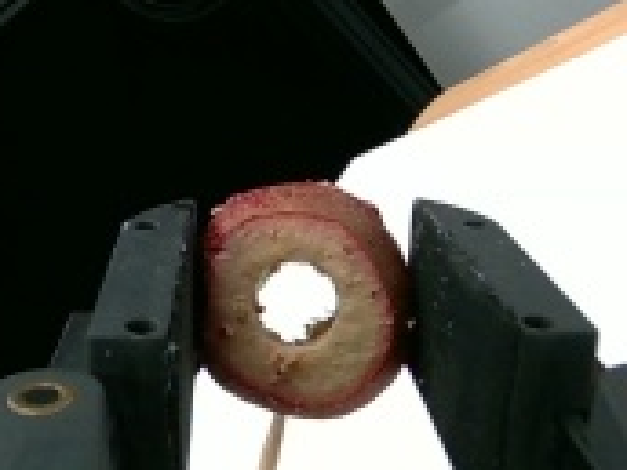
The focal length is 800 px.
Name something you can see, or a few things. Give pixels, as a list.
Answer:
- cored fruit ring [304, 296]

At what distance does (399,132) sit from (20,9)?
0.755 meters

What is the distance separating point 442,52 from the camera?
1777mm

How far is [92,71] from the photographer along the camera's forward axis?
1.344 metres

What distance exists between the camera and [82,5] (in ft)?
4.421

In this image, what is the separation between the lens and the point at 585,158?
1.134 feet

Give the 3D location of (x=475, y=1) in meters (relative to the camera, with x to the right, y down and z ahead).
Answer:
(0.329, -0.483, 1.663)

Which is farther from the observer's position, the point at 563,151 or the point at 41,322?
the point at 41,322

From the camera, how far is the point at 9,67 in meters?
1.257

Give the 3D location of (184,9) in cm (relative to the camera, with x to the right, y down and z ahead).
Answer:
(-24.3, -42.2, 145.0)

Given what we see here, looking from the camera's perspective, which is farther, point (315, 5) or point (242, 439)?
point (315, 5)

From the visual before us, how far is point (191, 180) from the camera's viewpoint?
143.1 centimetres

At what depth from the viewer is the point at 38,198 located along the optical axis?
1263 mm

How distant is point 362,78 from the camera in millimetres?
1524

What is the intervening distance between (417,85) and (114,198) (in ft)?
2.090

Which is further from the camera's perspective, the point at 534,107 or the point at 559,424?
the point at 534,107

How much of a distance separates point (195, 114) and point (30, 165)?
327mm

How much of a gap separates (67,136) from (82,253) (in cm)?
19.9
